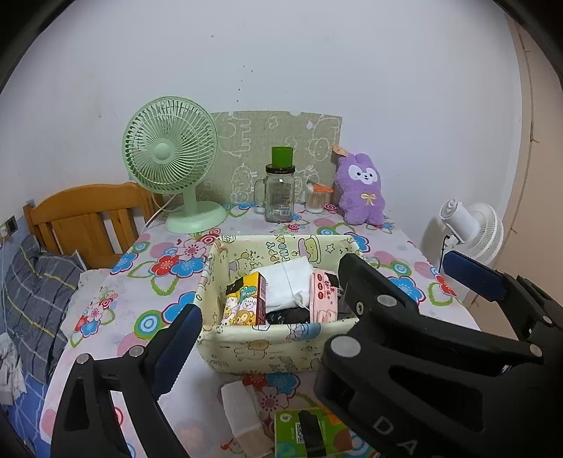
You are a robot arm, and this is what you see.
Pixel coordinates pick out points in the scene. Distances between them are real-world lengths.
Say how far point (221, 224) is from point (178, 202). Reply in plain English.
The Euclidean distance from point (221, 224) to point (178, 202) measures 8.4 inches.
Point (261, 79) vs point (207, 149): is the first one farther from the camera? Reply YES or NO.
YES
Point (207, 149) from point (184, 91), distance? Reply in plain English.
Between point (207, 149) and point (184, 91), the distance is 11.3 inches.
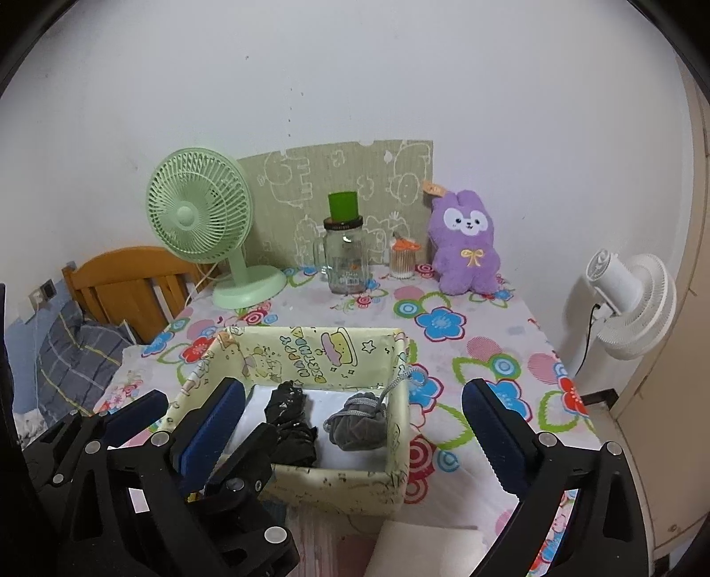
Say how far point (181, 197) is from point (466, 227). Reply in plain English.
The Euclidean distance from point (181, 197) to point (466, 227) measures 19.7 inches.
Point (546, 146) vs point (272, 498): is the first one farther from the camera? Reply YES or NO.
YES
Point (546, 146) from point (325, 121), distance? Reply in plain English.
Between point (546, 146) and point (325, 121), the distance is 19.9 inches.
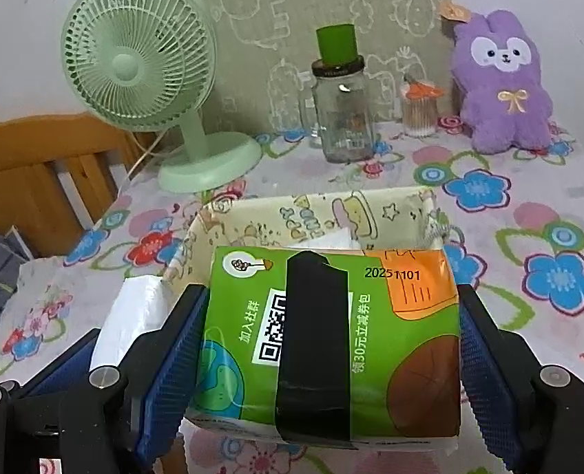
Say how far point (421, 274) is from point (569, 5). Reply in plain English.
The Euclidean distance from point (421, 274) to point (569, 5) measures 26.4 inches.
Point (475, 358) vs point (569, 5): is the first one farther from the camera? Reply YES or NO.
NO
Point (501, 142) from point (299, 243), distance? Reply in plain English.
Between point (501, 142) and point (299, 243), the distance is 13.2 inches.
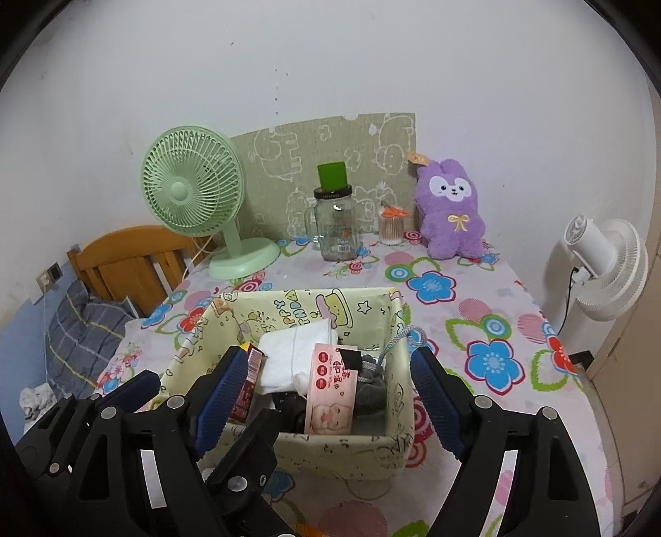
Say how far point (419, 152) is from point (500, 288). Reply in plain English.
The Euclidean distance from point (419, 152) to point (500, 288) measures 13.3 inches.
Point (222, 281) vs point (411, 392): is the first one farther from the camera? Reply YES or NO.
YES
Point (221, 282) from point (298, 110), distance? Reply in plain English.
Between point (221, 282) and point (298, 110), the distance is 16.1 inches.
